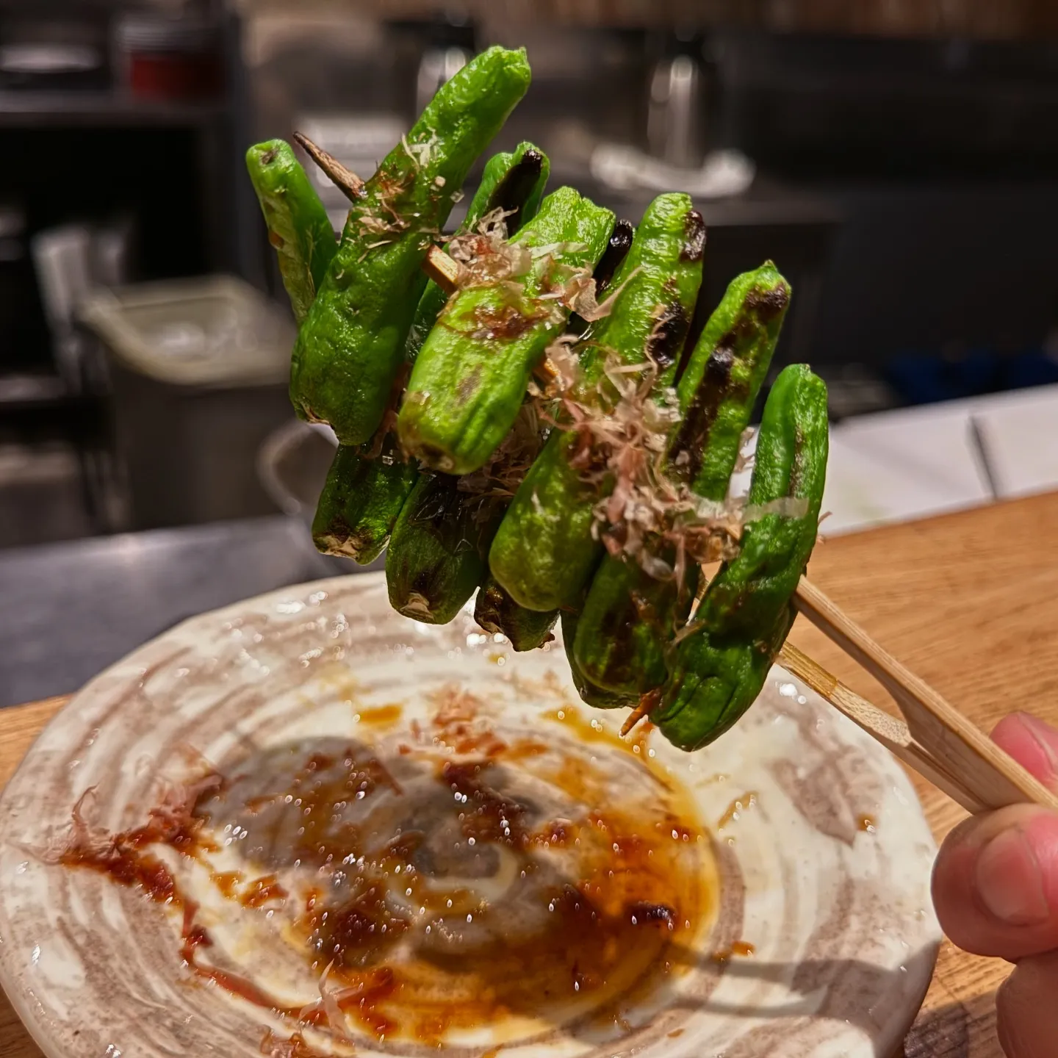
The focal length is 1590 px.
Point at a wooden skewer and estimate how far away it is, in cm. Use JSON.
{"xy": [913, 699], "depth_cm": 20.8}
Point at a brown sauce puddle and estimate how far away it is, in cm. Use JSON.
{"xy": [437, 882], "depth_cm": 24.8}
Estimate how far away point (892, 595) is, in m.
0.340
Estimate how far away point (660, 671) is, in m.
0.206
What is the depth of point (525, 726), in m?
0.284
